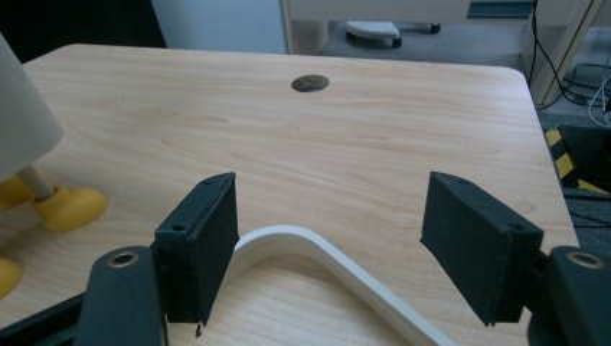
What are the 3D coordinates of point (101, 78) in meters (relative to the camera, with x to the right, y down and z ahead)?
(-0.315, -0.146, 0.481)

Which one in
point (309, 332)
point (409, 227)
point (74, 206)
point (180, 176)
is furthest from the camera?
point (180, 176)

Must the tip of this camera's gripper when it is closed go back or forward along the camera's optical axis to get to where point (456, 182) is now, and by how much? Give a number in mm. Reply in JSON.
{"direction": "back", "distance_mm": 22}

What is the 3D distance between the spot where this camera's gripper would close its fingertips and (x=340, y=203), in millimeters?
138

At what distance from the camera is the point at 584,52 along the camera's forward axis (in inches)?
63.86

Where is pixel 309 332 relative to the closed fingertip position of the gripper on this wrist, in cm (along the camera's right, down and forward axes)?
(-0.6, 8.4, 6.5)

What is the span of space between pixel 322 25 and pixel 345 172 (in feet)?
5.994

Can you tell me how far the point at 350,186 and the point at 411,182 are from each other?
0.163 ft

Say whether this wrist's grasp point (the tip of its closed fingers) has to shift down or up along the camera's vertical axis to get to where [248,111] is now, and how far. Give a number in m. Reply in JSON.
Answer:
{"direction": "up", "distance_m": 0.078}

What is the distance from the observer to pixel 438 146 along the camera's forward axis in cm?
28.8

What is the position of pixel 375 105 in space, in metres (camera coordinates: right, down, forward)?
(0.079, -0.074, 0.348)

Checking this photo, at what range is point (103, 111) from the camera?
399mm

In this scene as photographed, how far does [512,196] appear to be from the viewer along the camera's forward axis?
0.236m

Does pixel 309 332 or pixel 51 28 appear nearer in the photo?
pixel 309 332

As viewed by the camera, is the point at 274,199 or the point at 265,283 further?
the point at 274,199

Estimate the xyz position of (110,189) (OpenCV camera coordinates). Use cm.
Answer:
(-17.9, 1.6, 28.6)

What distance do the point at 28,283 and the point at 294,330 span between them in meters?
0.194

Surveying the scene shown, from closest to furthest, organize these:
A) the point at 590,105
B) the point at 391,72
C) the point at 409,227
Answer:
1. the point at 409,227
2. the point at 391,72
3. the point at 590,105

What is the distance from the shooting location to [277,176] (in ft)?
0.912

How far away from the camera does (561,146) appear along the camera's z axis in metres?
1.125

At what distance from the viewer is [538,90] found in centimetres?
132.5

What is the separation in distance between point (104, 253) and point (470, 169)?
0.297 meters

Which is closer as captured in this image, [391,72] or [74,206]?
[74,206]

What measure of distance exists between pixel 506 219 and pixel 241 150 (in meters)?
0.267

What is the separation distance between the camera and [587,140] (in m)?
1.106

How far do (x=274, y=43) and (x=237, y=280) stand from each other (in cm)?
155.2

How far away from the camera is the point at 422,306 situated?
7.20 inches
